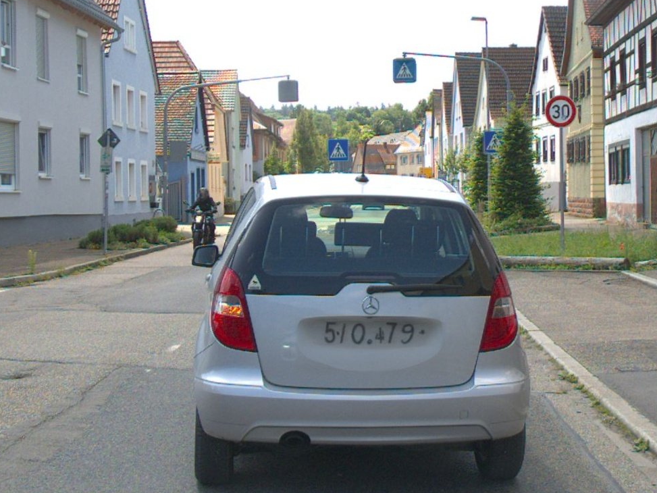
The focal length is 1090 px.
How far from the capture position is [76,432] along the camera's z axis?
23.1 feet

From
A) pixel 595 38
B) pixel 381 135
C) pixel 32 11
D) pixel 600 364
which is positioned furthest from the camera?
pixel 595 38

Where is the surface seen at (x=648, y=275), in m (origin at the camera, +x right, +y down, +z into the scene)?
(5.05, 0.44, 17.04)

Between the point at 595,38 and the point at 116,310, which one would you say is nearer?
the point at 116,310

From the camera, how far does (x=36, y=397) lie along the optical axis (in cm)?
815

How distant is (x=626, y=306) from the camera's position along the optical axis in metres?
13.5

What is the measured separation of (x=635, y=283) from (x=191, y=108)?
37.2m

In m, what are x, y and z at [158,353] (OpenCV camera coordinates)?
(-1.59, 0.95, 10.37)

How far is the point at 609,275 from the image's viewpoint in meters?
18.0

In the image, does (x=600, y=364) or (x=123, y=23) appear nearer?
(x=600, y=364)

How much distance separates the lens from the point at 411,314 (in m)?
5.38

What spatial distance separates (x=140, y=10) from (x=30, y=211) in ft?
48.2

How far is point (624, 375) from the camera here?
8.88 metres

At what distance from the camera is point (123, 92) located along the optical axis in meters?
38.8

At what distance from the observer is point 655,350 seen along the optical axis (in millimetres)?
10089

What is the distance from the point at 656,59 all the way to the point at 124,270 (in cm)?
1738

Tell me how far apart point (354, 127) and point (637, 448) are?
108 feet

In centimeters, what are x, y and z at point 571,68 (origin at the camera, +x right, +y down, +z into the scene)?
(1133, -791, 5016)

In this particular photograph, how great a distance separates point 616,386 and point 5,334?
6.62m

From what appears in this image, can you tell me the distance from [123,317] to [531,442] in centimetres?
863

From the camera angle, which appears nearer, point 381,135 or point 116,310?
point 116,310

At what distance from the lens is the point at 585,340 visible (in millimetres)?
10920

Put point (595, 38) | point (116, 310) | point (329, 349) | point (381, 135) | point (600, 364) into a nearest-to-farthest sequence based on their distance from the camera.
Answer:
point (329, 349), point (600, 364), point (116, 310), point (381, 135), point (595, 38)
